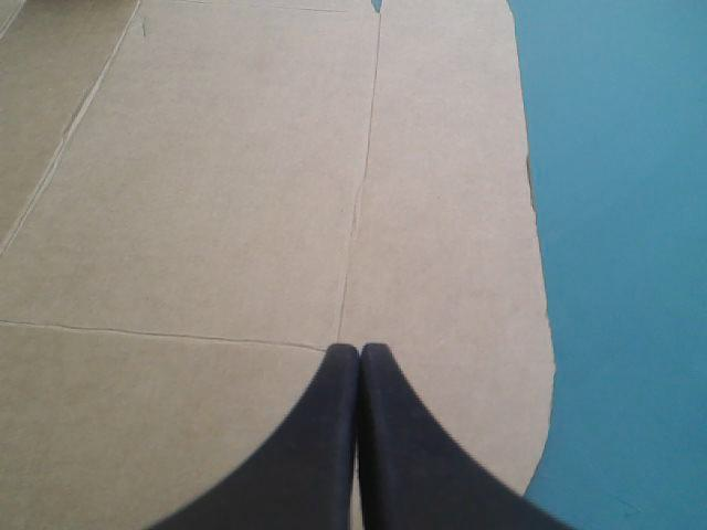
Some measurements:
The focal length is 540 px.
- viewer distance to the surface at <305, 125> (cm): 32.3
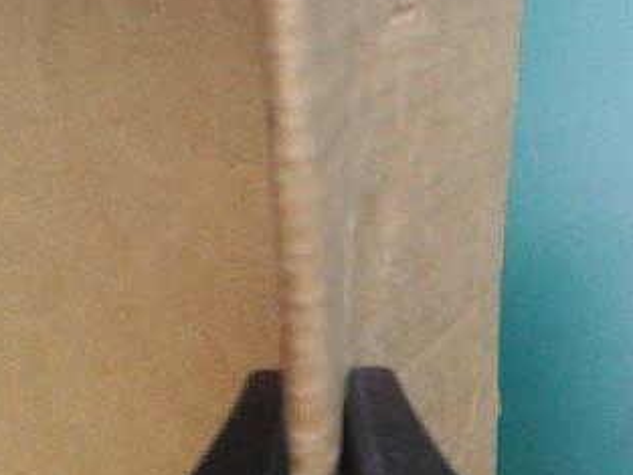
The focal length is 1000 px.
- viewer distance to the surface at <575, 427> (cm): 36.4
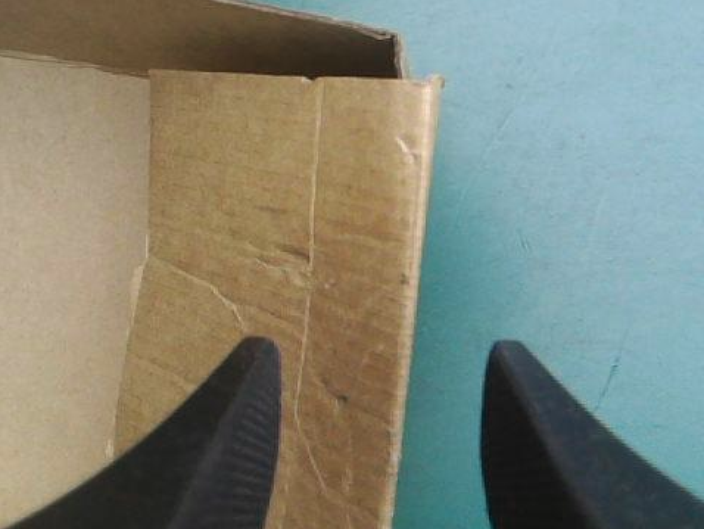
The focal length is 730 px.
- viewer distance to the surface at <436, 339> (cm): 26.5
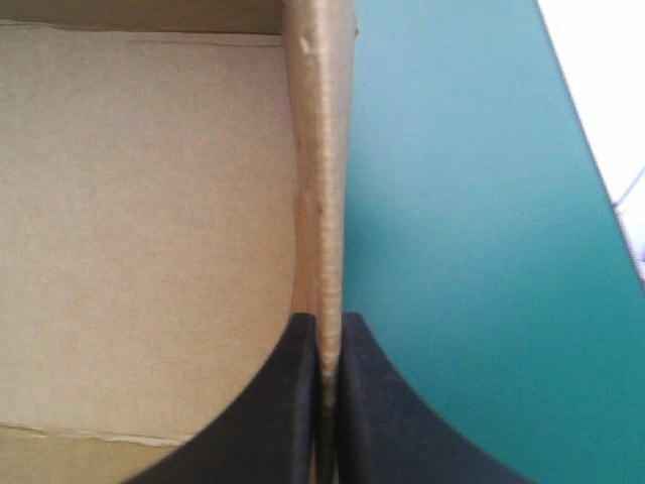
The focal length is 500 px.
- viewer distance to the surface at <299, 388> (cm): 8.4
